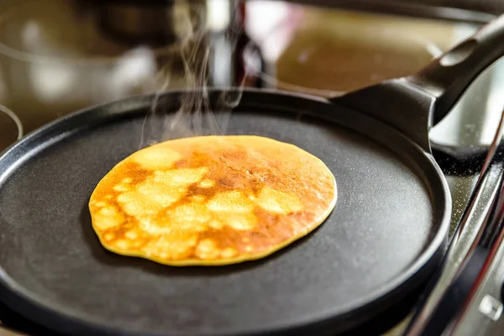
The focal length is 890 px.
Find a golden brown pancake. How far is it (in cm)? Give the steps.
Pixel: (212, 200)
Opposite edges: (91, 212), (334, 188)
Apparent span = √((334 - 91)² + (212 - 188)²) = 244 px
Actual span ≈ 13.2 cm
Depth = focal length · actual span / apparent span = 890 · 13.2 / 244 = 48.1 cm
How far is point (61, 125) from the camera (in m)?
0.55
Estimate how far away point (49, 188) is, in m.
0.50
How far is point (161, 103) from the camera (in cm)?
58.3
